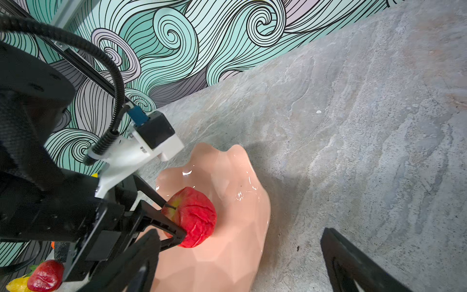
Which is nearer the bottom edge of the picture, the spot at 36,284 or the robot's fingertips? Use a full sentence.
The spot at 36,284 is closer to the bottom edge than the robot's fingertips.
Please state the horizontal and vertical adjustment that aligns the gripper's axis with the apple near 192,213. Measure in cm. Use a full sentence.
Move the gripper 6.2 cm to the left and 8.8 cm down.
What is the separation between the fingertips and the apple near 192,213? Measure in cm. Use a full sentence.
The distance separating the apple near 192,213 from the fingertips is 14.4 cm.
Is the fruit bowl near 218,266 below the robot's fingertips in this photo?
Yes.
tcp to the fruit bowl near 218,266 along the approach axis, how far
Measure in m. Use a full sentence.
Along where the gripper points, the separation between its tips and the fruit bowl near 218,266 is 0.069 m.
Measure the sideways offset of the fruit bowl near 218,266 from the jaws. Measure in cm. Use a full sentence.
To line the gripper up with the fruit bowl near 218,266, it needs to move 2.9 cm to the left.
